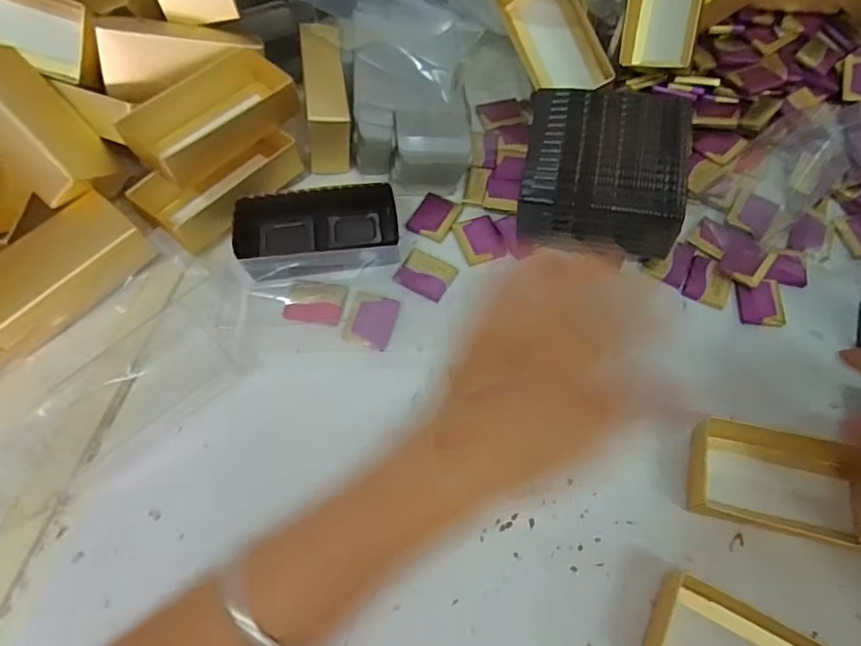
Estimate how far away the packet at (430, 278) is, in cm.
40.7
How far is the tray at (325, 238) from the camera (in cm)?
40.4
